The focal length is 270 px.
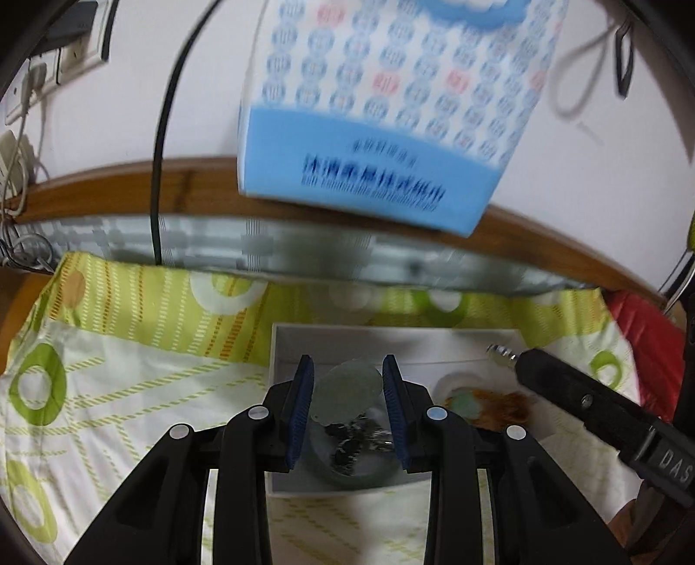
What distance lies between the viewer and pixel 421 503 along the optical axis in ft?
0.414

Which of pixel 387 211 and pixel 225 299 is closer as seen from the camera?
pixel 387 211

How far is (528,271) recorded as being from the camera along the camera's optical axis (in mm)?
261

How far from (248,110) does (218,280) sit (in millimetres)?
132

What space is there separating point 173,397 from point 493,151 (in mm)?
242

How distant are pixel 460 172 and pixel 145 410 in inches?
9.39

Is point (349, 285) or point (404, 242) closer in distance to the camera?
point (349, 285)

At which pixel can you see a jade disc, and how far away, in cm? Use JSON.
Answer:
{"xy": [345, 391], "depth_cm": 12.3}

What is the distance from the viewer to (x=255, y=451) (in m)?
0.062

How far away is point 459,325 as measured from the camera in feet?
0.760

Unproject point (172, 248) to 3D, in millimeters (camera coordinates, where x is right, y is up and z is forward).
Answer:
(-181, 49, 228)

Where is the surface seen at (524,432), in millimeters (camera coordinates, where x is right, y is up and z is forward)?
(55, -42, 62)

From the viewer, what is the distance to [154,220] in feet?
0.463

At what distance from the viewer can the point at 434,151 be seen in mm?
117

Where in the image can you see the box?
[282,348]

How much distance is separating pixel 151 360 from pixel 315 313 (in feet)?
0.434

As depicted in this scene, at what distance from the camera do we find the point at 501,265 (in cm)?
25.9

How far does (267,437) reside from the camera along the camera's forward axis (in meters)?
0.072

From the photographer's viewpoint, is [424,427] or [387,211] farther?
[387,211]
